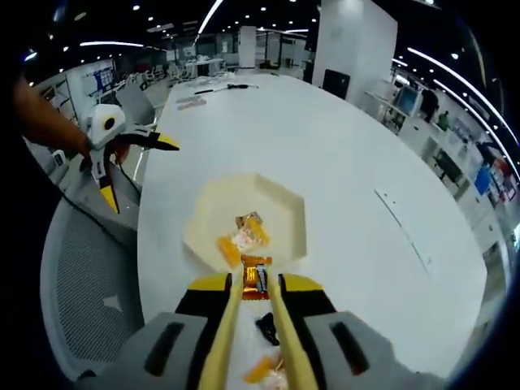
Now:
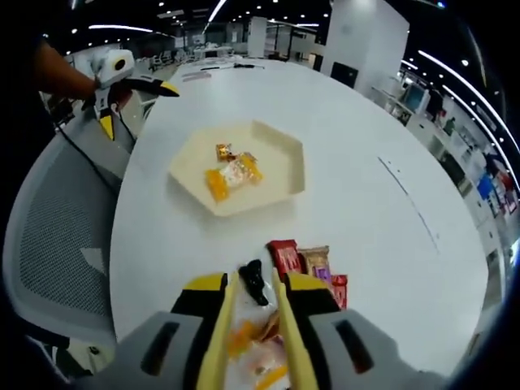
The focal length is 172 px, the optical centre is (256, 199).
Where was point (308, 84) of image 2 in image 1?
[303, 106]
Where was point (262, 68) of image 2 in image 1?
[256, 88]
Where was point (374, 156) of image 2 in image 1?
[370, 190]
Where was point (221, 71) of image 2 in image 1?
[215, 95]
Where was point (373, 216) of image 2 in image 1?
[367, 259]
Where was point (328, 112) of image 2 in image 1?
[326, 142]
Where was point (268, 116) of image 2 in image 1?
[268, 158]
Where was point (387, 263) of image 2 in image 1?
[377, 299]
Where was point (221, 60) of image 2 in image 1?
[214, 79]
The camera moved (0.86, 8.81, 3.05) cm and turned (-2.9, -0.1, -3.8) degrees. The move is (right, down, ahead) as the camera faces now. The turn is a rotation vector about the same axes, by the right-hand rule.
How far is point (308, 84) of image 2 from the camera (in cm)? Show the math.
Same point in image 1: (303, 106)
Lens distortion: too large to triangulate
Estimated depth ≈ 70.5 cm
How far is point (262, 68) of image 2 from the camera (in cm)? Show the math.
Same point in image 1: (256, 88)
Lens distortion: too large to triangulate
Estimated depth ≈ 89.6 cm
